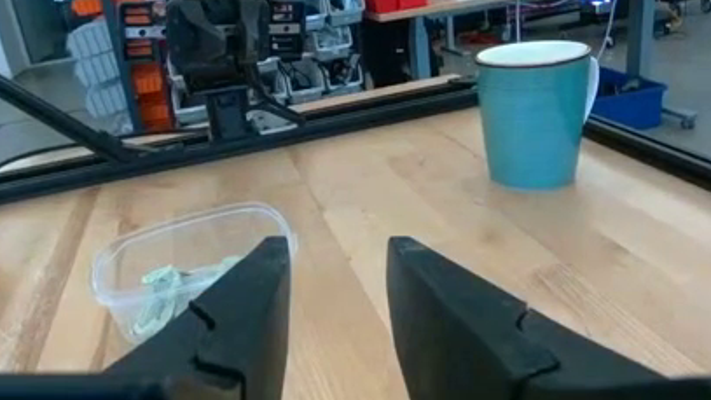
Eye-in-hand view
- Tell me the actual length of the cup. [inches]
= 5.1
